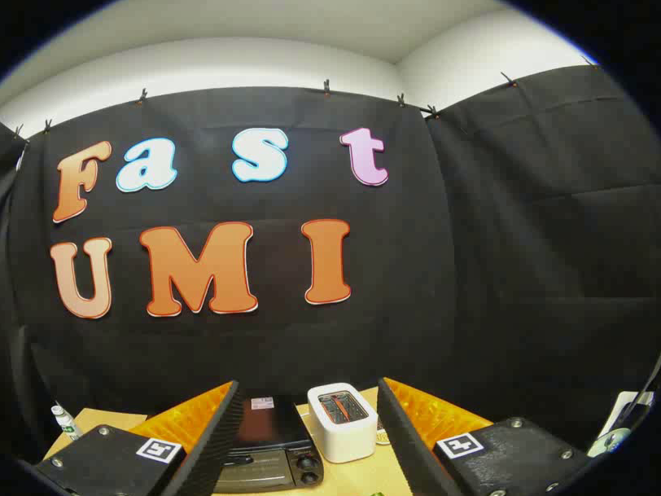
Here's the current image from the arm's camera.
(1) Distance of the toaster oven at (271, 452) from the lens? Roughly is fine.
Solution: approximately 282mm
(2) Of the white pop-up toaster at (343, 422) and the spot at (102, 252), which lies nearer to the camera?
Solution: the white pop-up toaster at (343, 422)
(3) Which has the larger distance to the camera, the spot at (379, 313) or the spot at (212, 375)?
Solution: the spot at (379, 313)
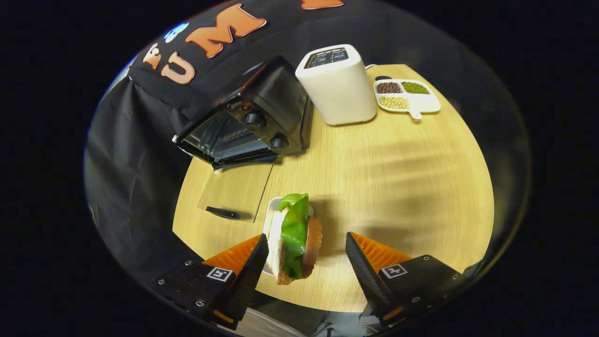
(4) Distance of the sandwich at (295, 238) from the lens? Roughly is fine.
Solution: approximately 133mm
(5) Of the spot at (288, 237) and the spot at (254, 113), which lies nearer to the camera?
Solution: the spot at (288, 237)
(6) Which has the larger distance to the camera, the spot at (287, 90) or the open toaster oven at (252, 117)?
Solution: the spot at (287, 90)
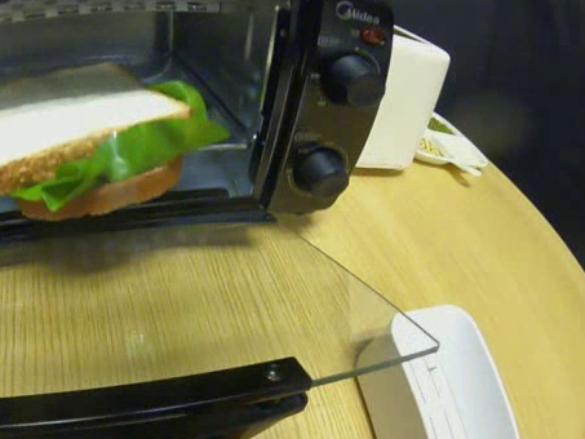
(7) Distance of the spot at (106, 382) from the lens? Roughly is fine.
Solution: approximately 178mm
(8) Of the toaster oven at (60, 103) and the spot at (246, 404), which lies nearer to the camera?
Solution: the spot at (246, 404)
(9) Which has the larger distance to the camera, the spot at (190, 422) or the spot at (371, 375)?
Solution: the spot at (371, 375)
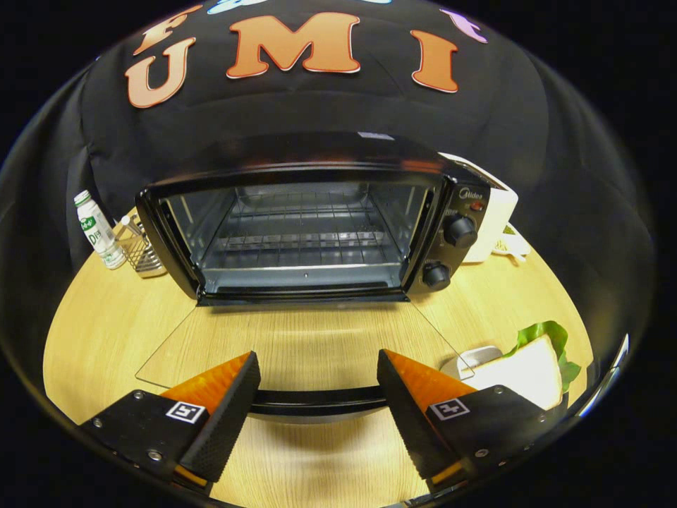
(10) Distance of the lowered door at (295, 339) from the lens? Roughly is fine.
Solution: approximately 243mm
(11) Of the toaster oven at (309, 233) and the spot at (340, 104), which lies nearer to the camera?
Solution: the toaster oven at (309, 233)
(12) Which has the larger distance to the camera, the spot at (130, 273) or the spot at (245, 279)?
Solution: the spot at (130, 273)
